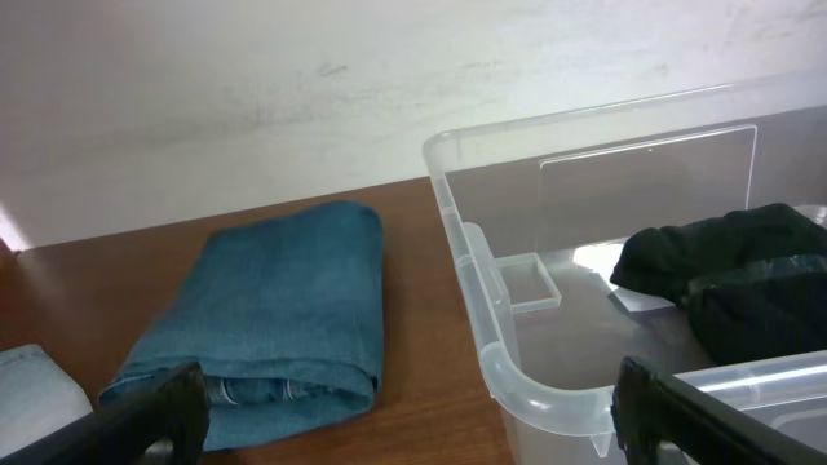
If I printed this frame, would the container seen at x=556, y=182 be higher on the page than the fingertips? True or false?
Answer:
True
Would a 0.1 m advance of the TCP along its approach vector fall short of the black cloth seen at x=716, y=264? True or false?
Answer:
True
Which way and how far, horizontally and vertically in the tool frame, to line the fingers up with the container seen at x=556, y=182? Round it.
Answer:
0.13 m to the right, 0.05 m down
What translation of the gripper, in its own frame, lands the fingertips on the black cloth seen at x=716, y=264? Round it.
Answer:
0.21 m to the right, 0.08 m down, 0.19 m forward
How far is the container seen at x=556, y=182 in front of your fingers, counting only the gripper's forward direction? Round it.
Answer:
0.29 m
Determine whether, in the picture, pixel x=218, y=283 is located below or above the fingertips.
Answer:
Above
